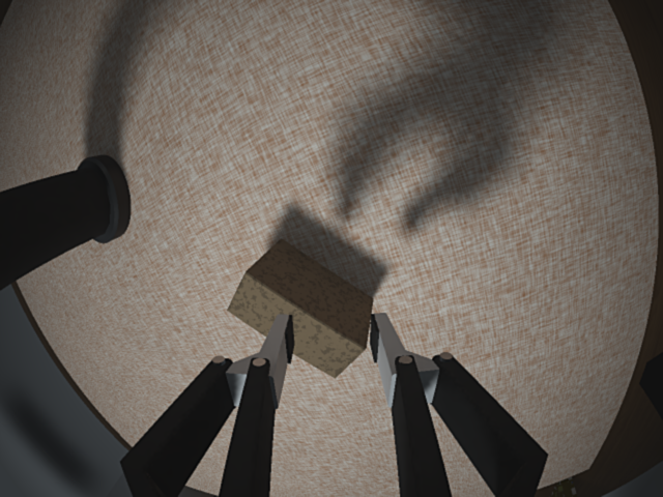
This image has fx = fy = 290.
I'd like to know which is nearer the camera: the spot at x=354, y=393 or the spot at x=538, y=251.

the spot at x=538, y=251

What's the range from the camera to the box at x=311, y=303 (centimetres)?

16.3 centimetres

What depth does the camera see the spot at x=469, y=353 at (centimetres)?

21.0 centimetres

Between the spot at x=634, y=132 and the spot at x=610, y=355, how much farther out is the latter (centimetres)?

6.5 centimetres

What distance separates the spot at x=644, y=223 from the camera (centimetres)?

13.6 centimetres

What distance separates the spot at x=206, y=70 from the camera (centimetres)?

17.0 centimetres

